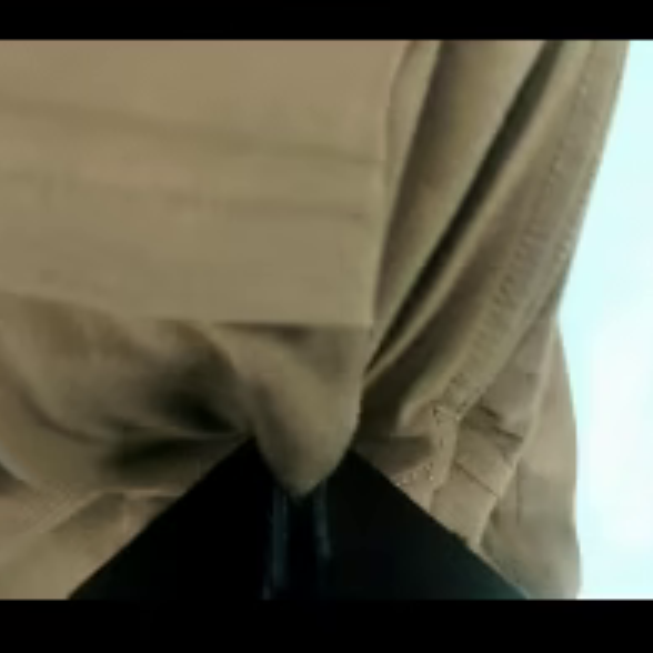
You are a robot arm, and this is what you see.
pixel (x=598, y=514) depth (from camera): 20.6cm
farther target (pixel (x=648, y=534), pixel (x=624, y=188)): Pixel (x=648, y=534)
pixel (x=608, y=534) camera distance: 20.9cm
pixel (x=648, y=534) ↔ pixel (x=624, y=188) distance: 9.5cm
measured depth of pixel (x=584, y=438): 19.7cm
